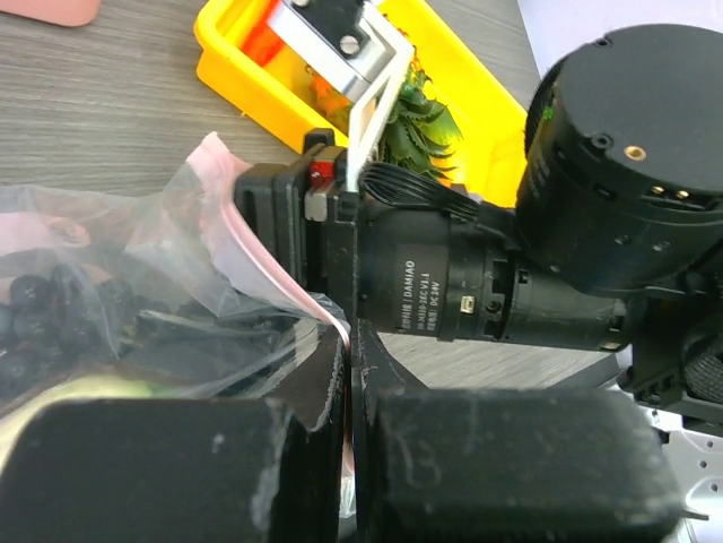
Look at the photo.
The estimated depth of the point at (240, 210) from the camera is 14.2cm.
The estimated depth of the point at (593, 252) from the camera is 12.5cm.
The estimated depth of the point at (372, 388) from the camera is 8.7cm.
The estimated depth of the point at (125, 57) from the camera is 33.7cm.
The estimated depth of the point at (171, 119) from the camera is 34.7cm.
The estimated depth of the point at (154, 335) from the camera is 25.3cm.
The z-distance from the camera to the point at (60, 208) is 27.8cm.
In the real scene, the point at (60, 208) and the point at (593, 252) are separated by 30.1cm, point to point.
